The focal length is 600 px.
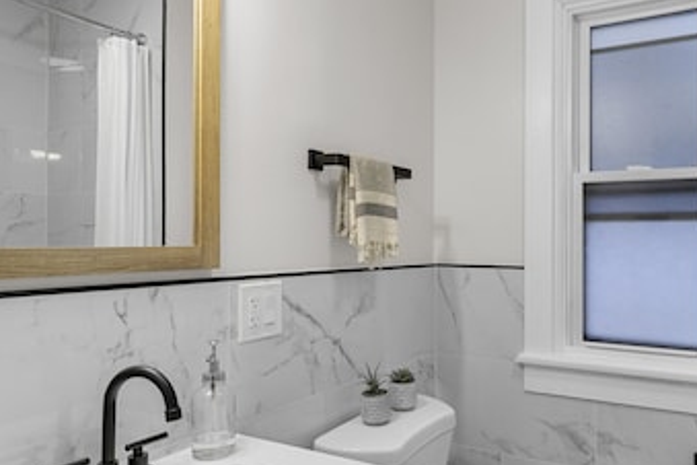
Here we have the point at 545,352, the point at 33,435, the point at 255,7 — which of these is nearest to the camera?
the point at 33,435

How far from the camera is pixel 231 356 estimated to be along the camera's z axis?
1.38 metres

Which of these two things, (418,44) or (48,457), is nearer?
(48,457)

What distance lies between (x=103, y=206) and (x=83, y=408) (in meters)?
0.36

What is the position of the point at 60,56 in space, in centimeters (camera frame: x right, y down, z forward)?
(-48, -30, 114)

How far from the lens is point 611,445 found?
5.61 feet

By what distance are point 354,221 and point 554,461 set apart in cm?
102

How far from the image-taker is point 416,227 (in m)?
2.02

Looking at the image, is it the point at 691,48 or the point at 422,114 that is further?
the point at 422,114

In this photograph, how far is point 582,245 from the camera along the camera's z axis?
1897 millimetres

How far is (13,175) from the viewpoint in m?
1.07

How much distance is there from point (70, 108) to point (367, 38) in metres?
0.94

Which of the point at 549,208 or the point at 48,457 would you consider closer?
the point at 48,457

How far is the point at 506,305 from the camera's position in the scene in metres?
1.94

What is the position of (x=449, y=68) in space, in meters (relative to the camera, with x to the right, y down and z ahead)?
(0.37, -0.57, 2.11)

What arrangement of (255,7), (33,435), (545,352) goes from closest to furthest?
(33,435) → (255,7) → (545,352)

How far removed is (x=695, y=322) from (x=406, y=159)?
1037mm

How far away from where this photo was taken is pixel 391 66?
6.31ft

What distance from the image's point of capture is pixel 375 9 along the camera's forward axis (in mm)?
1869

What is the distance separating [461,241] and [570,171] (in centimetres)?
44

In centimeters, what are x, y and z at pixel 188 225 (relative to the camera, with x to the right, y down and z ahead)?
(-32, -1, 130)

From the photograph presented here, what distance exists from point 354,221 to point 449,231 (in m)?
0.58

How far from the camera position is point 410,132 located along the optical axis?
200 centimetres
